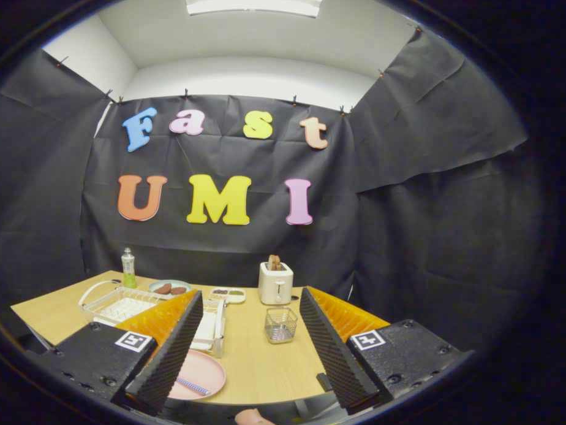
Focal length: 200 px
(1) Tell me how far into the scene the spot at (340, 160) sits, measured from the camera.
Solution: 1.268 m
(2) Where in the image do you see a small white tray, and how far from the camera (in meters)?
Solution: (228, 295), 0.768 m
(3) When you look at this picture and think about how far things are from the camera, which would you say is nearer, the white toaster or the spot at (231, 80)?
Solution: the white toaster
(4) Where along the depth axis is the wooden table at (259, 357), counting from the camera?
Solution: 0.347 m
(5) green bottle visible? True or false?
Solution: true
